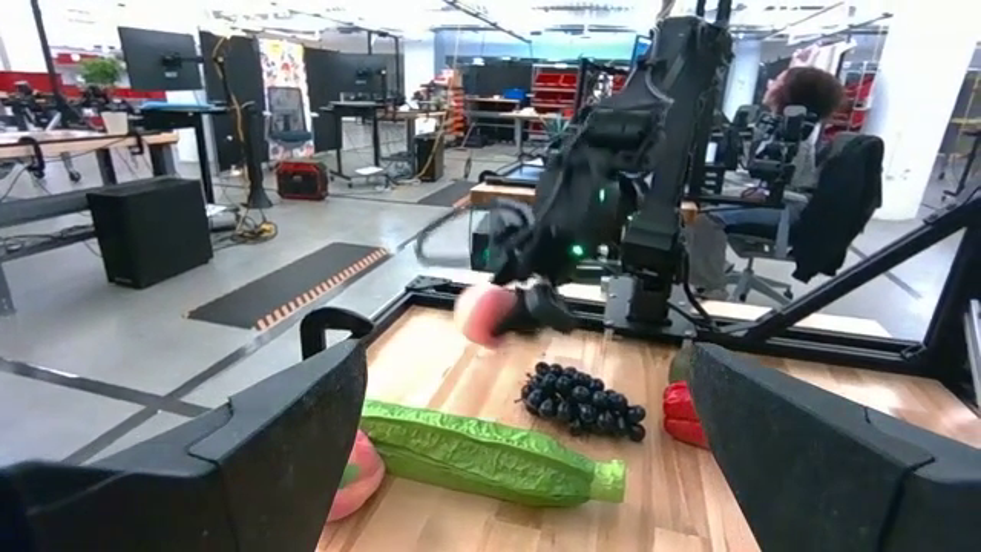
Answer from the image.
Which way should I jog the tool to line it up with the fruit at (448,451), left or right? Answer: Left.
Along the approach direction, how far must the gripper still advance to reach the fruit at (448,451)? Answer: 24.6 cm.
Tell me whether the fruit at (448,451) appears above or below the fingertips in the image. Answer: Below.
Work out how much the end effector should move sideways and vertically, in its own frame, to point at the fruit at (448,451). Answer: 4.9 cm to the left, 22.3 cm down.
